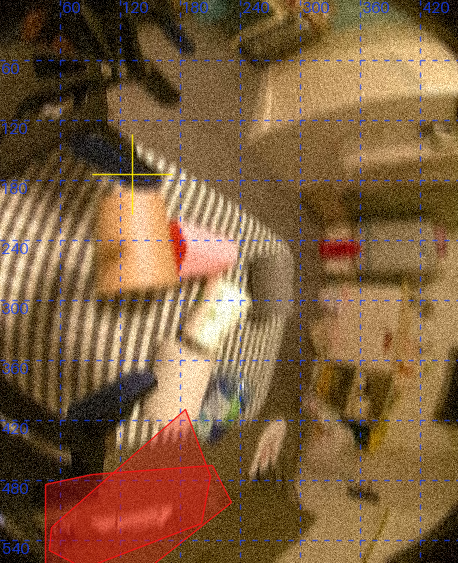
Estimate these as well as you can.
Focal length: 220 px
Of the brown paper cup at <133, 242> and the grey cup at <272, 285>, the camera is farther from the grey cup.
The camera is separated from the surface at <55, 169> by 16 centimeters.
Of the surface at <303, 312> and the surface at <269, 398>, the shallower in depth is the surface at <269, 398>.
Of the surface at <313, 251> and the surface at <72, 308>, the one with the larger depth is the surface at <313, 251>.
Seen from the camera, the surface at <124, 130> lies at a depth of 64 centimeters.
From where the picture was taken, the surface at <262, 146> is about 111 centimeters away.
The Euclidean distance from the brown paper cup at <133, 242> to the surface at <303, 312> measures 159 centimeters.
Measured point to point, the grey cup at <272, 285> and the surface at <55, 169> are 34 centimeters apart.
